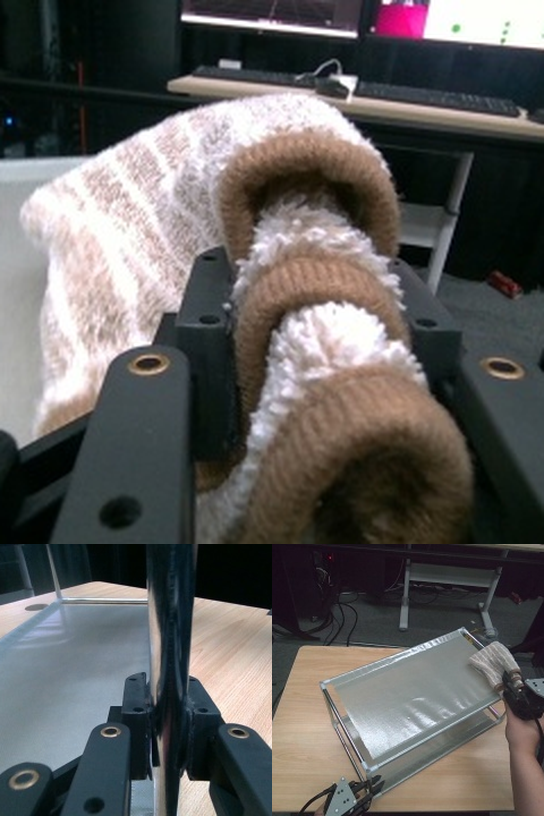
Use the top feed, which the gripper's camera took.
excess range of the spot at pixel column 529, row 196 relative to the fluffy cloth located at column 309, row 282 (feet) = 5.9
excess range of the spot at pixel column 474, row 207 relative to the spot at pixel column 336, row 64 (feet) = 1.1
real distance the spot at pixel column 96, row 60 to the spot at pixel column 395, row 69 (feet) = 3.5
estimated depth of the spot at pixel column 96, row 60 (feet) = 5.8
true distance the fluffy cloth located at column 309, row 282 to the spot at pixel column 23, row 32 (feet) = 6.8
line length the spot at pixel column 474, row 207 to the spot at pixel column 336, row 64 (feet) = 2.5
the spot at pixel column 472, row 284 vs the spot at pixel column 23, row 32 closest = spot at pixel column 23, row 32
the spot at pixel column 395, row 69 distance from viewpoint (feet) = 5.3
